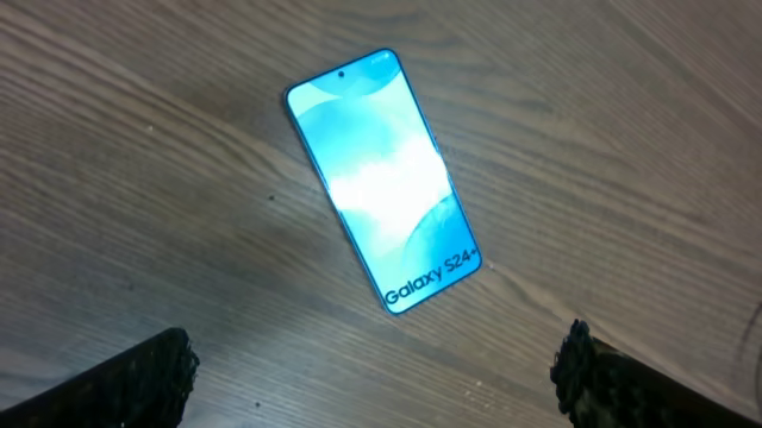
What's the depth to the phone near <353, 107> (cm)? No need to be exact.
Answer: Estimated at 23 cm.
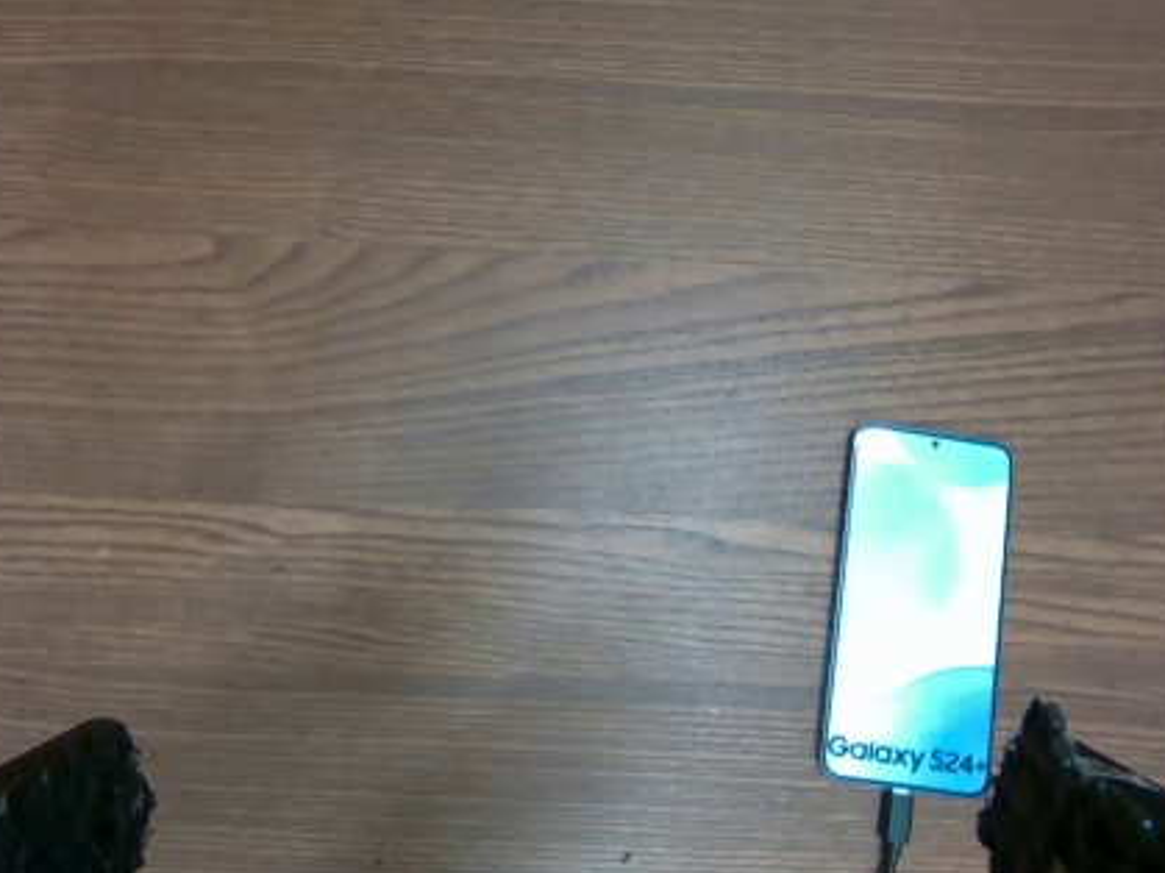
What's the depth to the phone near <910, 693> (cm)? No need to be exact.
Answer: Estimated at 39 cm.
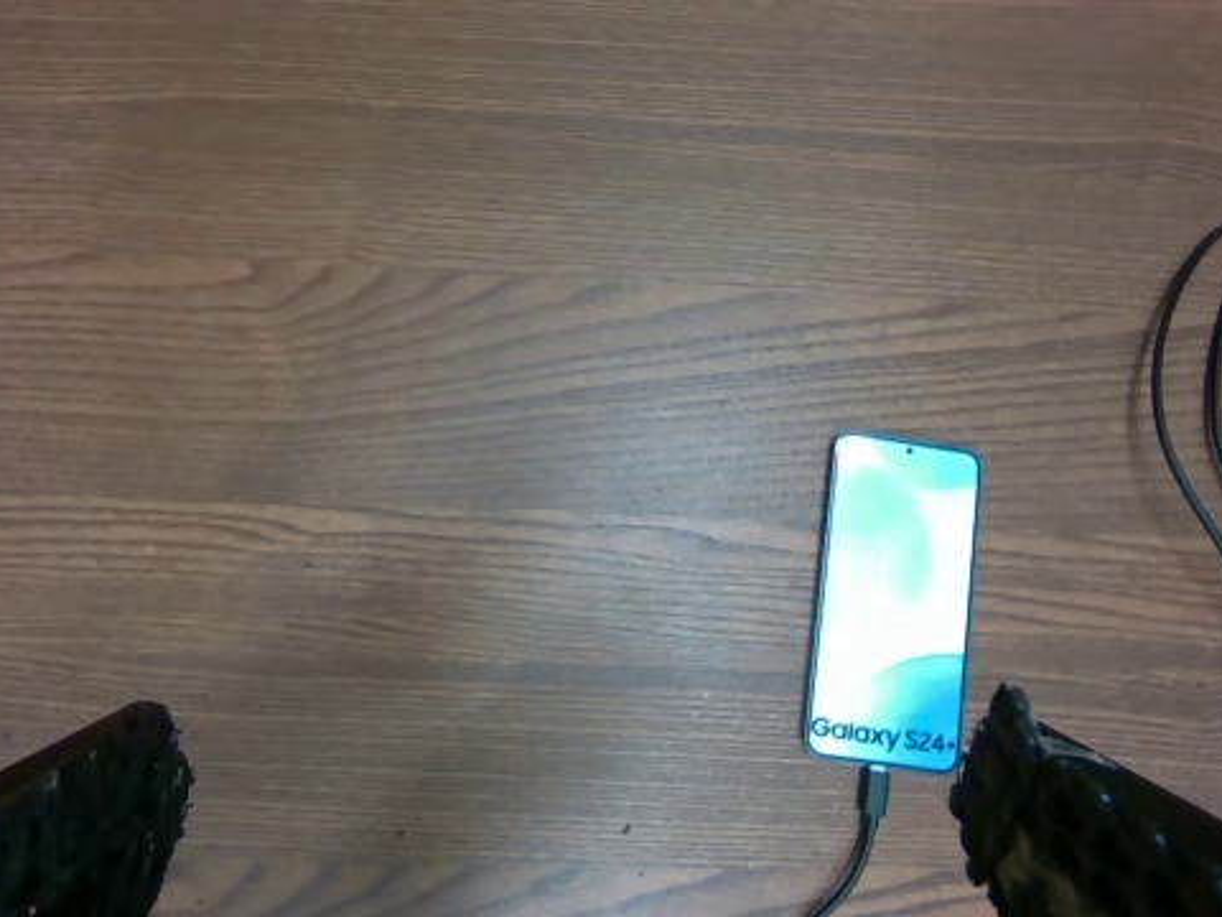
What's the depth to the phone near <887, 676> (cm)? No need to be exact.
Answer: Estimated at 40 cm.
